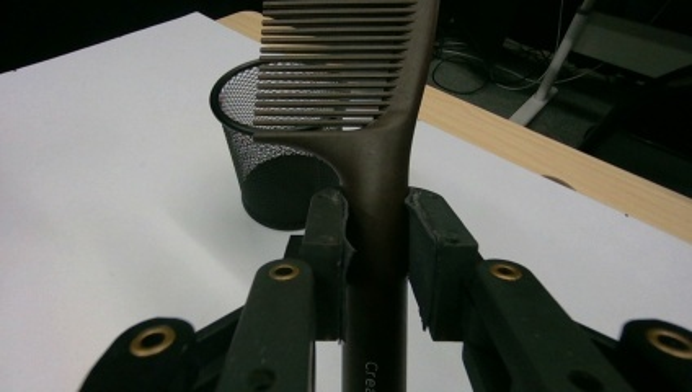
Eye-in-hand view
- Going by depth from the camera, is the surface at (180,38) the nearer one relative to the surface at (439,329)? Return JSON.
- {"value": false}
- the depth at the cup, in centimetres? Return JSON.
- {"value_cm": 22}
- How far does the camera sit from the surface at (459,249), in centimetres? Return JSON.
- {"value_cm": 7}
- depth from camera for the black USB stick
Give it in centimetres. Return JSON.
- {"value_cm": null}
